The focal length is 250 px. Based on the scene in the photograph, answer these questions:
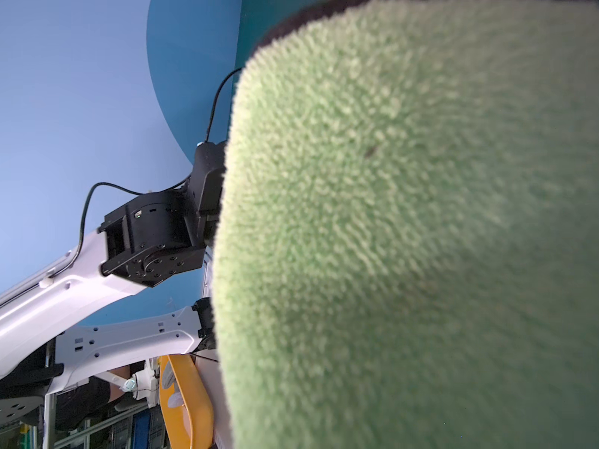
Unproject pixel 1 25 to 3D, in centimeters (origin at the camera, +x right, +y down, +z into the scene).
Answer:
(-55.8, -34.7, 45.4)

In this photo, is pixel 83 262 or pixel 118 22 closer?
pixel 83 262

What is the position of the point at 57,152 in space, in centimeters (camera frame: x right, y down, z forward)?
(-55.0, -15.3, 56.1)

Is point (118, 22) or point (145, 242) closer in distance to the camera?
point (145, 242)

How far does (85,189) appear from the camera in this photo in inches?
24.18

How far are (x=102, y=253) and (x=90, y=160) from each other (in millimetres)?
505

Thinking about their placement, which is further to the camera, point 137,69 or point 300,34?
point 137,69

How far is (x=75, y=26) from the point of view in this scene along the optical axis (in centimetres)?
51.5

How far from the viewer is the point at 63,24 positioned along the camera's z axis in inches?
19.81

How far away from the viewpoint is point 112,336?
0.416 meters

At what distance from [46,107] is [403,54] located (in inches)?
30.09

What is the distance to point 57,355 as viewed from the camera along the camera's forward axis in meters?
0.361

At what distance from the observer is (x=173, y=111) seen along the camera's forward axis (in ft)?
2.219

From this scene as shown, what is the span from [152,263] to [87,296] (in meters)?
0.084

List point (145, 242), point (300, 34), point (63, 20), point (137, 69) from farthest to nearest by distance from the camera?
point (137, 69)
point (63, 20)
point (145, 242)
point (300, 34)

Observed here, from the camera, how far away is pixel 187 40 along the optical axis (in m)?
0.645

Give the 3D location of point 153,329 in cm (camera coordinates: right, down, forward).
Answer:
(-26.8, 17.8, 46.4)

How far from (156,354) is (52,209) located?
43.0cm

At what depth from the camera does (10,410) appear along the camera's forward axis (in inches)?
12.70

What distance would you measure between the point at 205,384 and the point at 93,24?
989 millimetres

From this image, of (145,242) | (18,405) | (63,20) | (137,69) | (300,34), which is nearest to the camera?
(300,34)

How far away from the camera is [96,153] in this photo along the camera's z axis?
23.81 inches

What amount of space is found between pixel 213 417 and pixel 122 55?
0.980 m
